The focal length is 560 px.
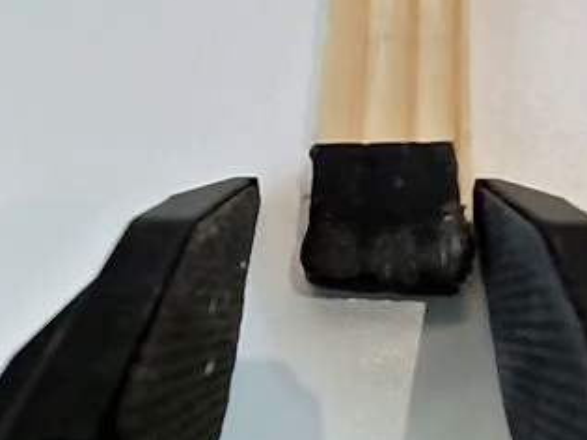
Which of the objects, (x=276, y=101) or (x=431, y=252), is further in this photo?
(x=276, y=101)

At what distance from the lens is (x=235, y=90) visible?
0.396 ft

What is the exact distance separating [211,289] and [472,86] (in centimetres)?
6.8

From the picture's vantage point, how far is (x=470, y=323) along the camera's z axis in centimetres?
9.9

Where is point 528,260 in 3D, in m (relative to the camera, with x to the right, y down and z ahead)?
(0.031, 0.005, 0.071)

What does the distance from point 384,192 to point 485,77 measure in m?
0.04

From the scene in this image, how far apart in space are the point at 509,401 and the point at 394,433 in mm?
26

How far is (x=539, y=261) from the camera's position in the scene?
0.221ft

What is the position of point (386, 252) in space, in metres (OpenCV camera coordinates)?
(0.015, 0.005, 0.091)

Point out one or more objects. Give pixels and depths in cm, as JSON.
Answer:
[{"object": "black end cap", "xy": [386, 220], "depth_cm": 9.2}]

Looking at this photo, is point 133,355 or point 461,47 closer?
point 133,355

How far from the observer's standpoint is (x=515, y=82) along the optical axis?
0.11 metres

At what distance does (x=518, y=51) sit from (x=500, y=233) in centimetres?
5.3

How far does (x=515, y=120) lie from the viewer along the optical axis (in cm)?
10.8

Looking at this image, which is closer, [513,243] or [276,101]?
[513,243]

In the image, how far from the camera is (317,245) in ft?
0.31

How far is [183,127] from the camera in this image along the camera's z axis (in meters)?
0.12

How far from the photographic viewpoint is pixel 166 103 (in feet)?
0.40
